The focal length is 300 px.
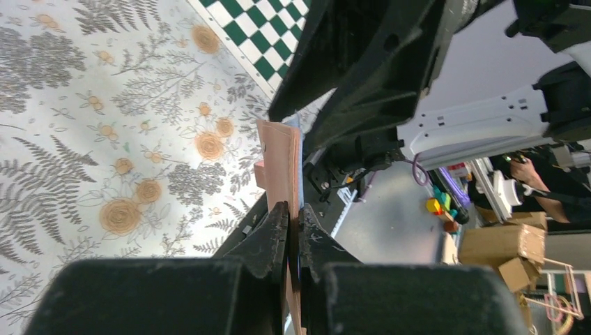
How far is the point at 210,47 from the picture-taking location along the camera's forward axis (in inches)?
18.23

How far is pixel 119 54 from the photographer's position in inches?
14.43

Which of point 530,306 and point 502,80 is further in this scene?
point 530,306

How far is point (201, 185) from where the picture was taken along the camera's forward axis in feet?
1.321

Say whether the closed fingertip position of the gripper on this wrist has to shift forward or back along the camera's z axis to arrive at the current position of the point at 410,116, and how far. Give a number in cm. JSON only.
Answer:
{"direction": "forward", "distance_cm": 4.9}

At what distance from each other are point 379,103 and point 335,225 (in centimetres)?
40.2

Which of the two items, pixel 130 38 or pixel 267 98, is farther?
pixel 267 98

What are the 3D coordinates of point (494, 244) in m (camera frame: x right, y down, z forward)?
(1.900, 0.709, 2.853)

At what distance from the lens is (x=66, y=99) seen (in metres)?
0.318

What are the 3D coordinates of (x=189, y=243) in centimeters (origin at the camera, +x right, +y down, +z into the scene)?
(-13.5, 9.1, 37.3)

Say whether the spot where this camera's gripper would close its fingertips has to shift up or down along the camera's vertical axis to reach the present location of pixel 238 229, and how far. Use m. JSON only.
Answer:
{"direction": "down", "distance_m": 0.065}

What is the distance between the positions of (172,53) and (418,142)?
0.391m

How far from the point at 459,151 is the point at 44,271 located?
85.8cm

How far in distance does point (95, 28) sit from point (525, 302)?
13.102ft

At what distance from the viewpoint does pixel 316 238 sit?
0.316 feet

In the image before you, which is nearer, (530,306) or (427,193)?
(427,193)

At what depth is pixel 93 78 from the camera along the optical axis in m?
0.341

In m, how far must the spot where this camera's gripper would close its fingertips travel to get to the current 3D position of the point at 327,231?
0.407

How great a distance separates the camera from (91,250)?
30.4cm

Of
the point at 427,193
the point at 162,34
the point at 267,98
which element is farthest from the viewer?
the point at 427,193

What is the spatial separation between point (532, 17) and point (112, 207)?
417 mm

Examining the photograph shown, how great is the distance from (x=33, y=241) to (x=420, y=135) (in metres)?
0.497

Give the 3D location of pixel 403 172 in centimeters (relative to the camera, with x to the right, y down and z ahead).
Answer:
(28.7, 0.5, 80.4)

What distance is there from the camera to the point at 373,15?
0.611ft

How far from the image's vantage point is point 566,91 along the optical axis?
391mm

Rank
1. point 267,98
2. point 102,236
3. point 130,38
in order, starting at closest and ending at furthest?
1. point 102,236
2. point 130,38
3. point 267,98

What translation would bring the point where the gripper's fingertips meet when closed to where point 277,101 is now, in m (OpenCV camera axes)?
(-0.011, -0.064, 0.048)
